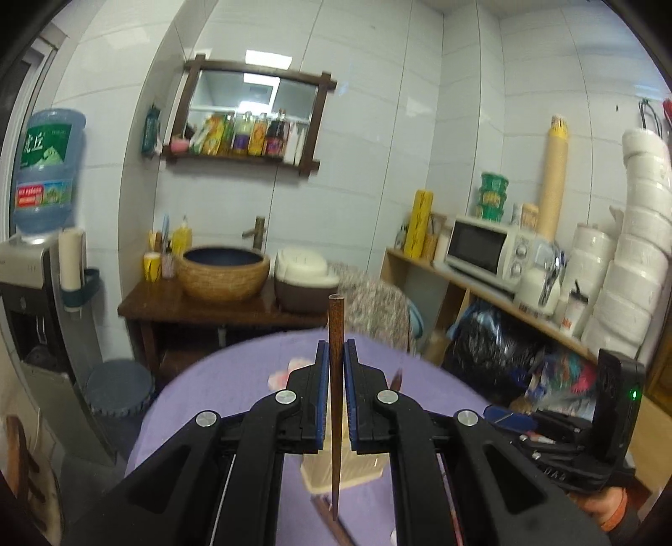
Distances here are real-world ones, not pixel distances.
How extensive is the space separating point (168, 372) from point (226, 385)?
0.526m

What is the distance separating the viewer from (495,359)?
0.761 metres

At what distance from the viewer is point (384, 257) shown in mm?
1507

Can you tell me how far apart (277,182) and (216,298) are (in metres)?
0.646

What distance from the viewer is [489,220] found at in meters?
1.010

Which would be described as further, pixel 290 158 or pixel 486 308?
pixel 290 158

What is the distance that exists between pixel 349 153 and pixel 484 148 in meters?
0.741

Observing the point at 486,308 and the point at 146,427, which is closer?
the point at 146,427

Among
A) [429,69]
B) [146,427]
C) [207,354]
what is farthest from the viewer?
[429,69]

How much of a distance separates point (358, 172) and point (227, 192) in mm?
674

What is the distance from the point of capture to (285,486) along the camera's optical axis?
30.0 centimetres

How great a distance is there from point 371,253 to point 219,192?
2.914 ft

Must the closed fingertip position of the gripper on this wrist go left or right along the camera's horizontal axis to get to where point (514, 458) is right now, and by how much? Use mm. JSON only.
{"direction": "right", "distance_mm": 46}

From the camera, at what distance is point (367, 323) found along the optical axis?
38.42 inches

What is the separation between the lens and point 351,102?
112.6cm

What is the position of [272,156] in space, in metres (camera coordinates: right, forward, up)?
(-0.278, 0.999, 0.546)

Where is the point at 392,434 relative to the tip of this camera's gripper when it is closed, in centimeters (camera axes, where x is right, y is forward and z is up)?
(1.7, -6.4, -1.1)

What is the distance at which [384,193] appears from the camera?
1.375 metres

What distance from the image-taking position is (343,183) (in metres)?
1.275

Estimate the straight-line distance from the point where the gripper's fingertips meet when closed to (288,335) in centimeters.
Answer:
59.5

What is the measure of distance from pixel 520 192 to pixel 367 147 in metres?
0.874

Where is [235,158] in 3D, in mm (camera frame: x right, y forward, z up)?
(-439, 963, 534)

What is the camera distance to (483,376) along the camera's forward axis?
2.548 ft

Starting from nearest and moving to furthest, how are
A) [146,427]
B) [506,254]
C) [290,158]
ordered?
[146,427] < [506,254] < [290,158]

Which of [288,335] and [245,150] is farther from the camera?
[245,150]

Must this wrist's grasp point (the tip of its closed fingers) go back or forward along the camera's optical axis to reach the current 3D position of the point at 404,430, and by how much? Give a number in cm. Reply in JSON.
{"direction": "back", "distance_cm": 6.8}

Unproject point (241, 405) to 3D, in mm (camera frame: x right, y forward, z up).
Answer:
(-189, 443, -243)
